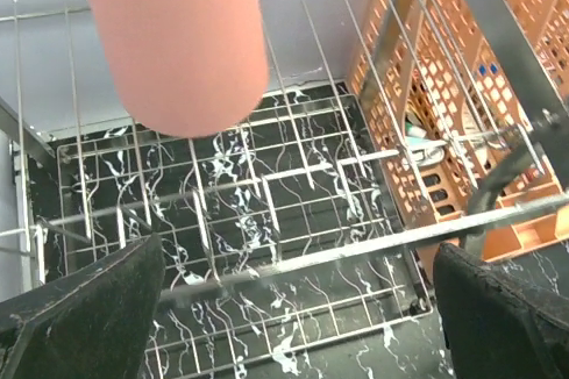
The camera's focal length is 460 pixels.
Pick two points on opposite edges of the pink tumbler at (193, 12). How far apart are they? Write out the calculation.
Physical span ≈ 7.0 cm
Edges: (98, 27), (257, 3)
Span in the image = √((257 - 98)² + (27 - 3)²) = 161 px
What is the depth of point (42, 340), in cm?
8.1
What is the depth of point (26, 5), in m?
0.45
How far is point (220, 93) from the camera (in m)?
0.22
